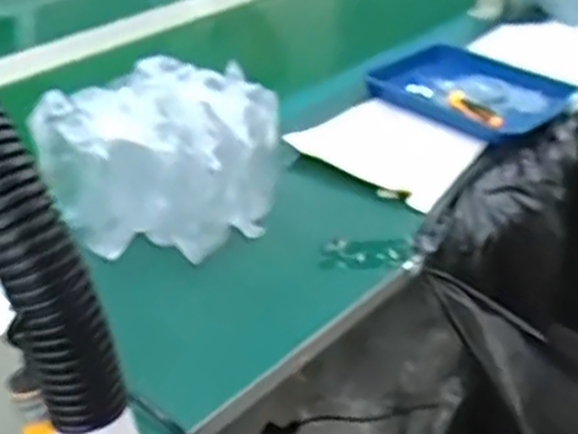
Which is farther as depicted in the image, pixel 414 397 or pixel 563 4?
pixel 414 397

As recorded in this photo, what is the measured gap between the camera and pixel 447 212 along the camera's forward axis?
728 mm

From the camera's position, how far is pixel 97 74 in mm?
1490

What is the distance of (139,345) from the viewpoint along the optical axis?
0.727 m

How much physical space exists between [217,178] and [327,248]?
12.8 centimetres

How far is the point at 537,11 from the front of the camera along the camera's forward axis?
4.070 ft

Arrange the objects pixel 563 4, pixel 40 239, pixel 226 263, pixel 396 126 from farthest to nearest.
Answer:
pixel 563 4 → pixel 396 126 → pixel 226 263 → pixel 40 239

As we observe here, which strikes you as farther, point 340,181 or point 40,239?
point 340,181

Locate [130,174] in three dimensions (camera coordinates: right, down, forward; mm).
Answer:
(-127, -34, 641)

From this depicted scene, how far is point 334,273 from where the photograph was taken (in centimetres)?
67.8

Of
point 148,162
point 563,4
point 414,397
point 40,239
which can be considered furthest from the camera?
point 414,397

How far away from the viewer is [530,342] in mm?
693

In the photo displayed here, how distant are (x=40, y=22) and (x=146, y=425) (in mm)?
1228

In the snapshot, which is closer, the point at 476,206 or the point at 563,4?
the point at 476,206

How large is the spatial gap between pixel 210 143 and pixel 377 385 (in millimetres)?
995

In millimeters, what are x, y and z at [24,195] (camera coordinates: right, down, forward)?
(-83, -7, 249)

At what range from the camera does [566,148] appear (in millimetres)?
853

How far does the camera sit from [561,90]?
3.174 feet

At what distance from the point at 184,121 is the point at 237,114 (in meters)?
0.056

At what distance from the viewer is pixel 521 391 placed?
677mm

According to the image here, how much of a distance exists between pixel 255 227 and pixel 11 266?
0.463 m

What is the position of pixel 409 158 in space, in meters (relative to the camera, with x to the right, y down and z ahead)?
(0.140, -0.068, 0.940)

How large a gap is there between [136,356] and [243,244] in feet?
0.469
